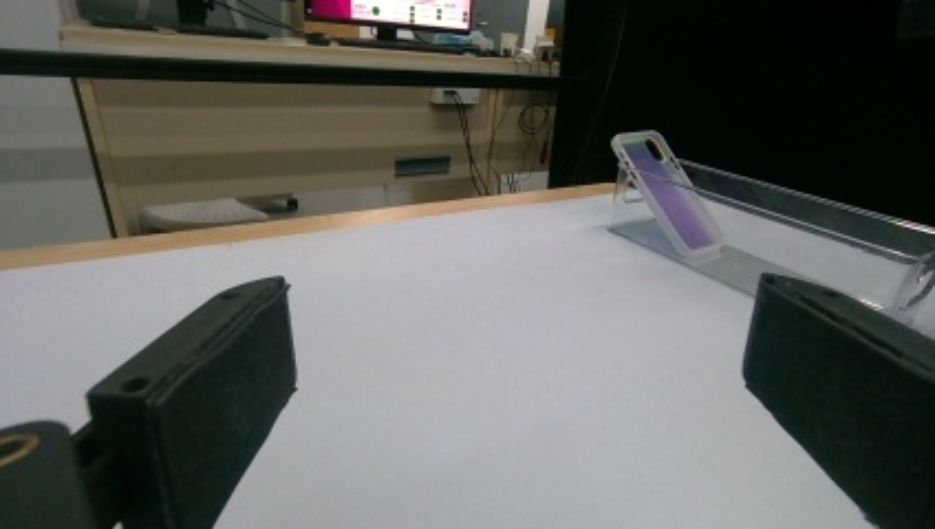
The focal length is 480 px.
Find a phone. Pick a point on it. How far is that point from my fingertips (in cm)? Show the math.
Where the fingertips would meet: at (508, 296), depth ≈ 11.4 cm
Phone: at (651, 166), depth ≈ 48.7 cm
Forward = object depth − fingertip depth = 48.7 − 11.4 = 37.3 cm
Right of the fingertips ≈ 17.7 cm
Down from the fingertips ≈ -10.8 cm
Straight-line distance = √(forward² + right² + down²) = √(37.3² + 17.7² + (-10.8)²) = 42.7 cm
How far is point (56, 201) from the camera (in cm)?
112.6
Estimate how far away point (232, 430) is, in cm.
6.9
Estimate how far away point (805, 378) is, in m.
0.079
